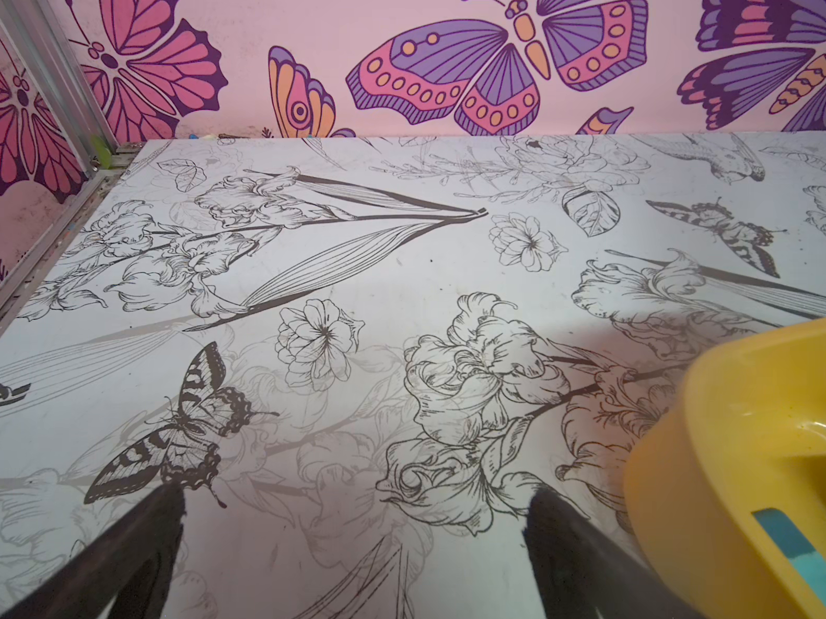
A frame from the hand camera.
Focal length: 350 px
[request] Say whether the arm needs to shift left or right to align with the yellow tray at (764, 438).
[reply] To bring the tool in line with the yellow tray at (764, 438), nudge it right.
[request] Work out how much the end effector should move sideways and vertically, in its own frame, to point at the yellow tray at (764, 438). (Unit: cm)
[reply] Aligning the claw with the yellow tray at (764, 438) in the end effector's frame takes 20.0 cm right and 4.5 cm down.
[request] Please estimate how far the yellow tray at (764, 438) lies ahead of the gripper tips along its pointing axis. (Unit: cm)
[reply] For the fingertips to be even with the yellow tray at (764, 438), the arm must advance 6.6 cm.
